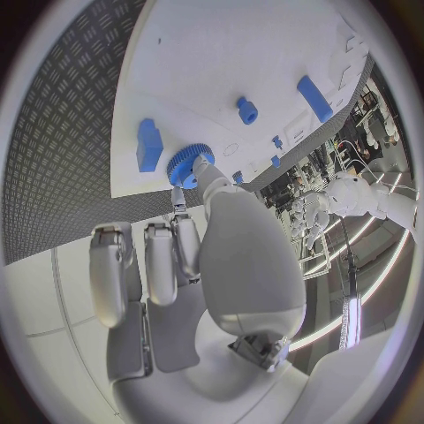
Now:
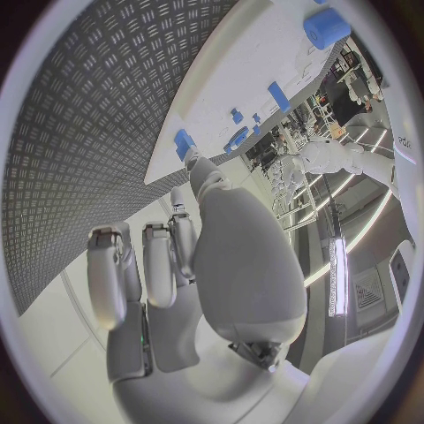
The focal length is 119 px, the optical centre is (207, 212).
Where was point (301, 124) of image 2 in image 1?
[322, 167]
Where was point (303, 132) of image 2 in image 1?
[323, 175]
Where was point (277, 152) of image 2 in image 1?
[293, 195]
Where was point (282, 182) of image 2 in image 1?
[304, 222]
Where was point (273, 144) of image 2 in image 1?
[289, 186]
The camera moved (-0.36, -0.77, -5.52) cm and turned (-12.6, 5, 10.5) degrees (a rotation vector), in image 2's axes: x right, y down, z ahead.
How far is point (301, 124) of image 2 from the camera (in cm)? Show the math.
Match in image 1: (322, 167)
Lens distortion: too large to triangulate
Depth by eye ≈ 58.4 cm
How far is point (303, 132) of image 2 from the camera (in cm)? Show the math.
Match in image 1: (323, 175)
Lens distortion: too large to triangulate
Depth by eye ≈ 60.4 cm
